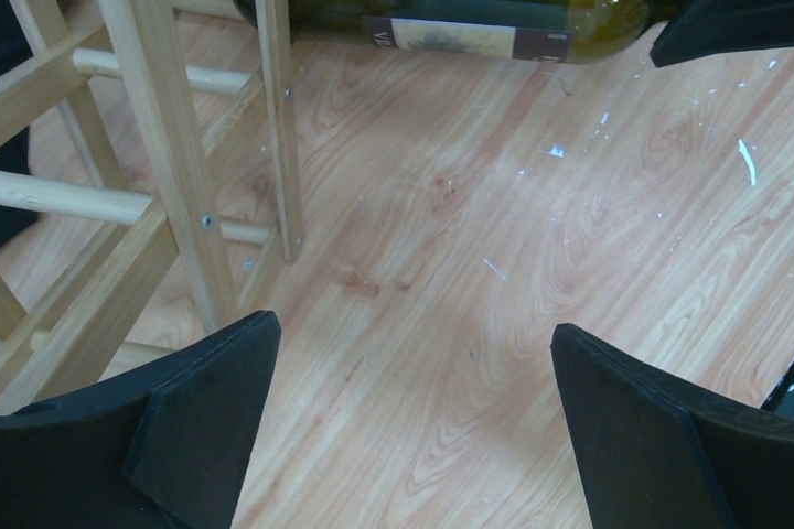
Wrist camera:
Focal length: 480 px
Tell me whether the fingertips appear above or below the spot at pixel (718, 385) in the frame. The fingertips appear above the spot at pixel (718, 385) in the frame.
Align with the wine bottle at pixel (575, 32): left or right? The answer is right.
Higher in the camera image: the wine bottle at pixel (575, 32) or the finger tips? In the camera image, the wine bottle at pixel (575, 32) appears higher than the finger tips.
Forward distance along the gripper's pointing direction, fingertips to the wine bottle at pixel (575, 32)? Estimated 14.0 centimetres.
